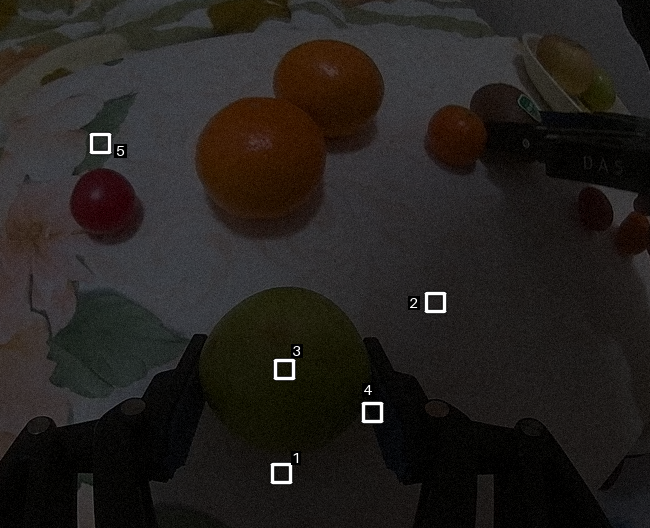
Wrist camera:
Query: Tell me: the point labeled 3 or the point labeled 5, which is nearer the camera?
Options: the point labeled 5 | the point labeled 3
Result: the point labeled 3
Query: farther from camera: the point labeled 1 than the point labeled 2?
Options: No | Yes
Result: No
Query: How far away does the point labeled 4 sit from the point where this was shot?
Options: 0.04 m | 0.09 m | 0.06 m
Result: 0.09 m
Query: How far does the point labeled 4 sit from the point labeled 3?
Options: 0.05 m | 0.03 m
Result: 0.03 m
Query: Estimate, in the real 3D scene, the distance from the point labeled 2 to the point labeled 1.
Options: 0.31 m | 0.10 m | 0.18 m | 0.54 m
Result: 0.10 m
